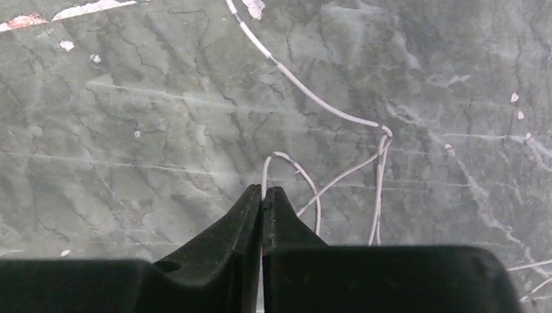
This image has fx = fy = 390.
Q1. does the camera sit more than 6.5 inches from point (96,102)
Reply YES or NO.
A1. NO

Q2. How far is point (139,255) located from point (40,4) (inches)? Number only.
A2. 4

Q3. in the picture how much farther away point (182,230) is than point (40,4)
Answer in inches. Number only.
A3. 2

Q4. Q: distance between point (429,60) and point (96,102) (inches)? Number only.
A4. 5

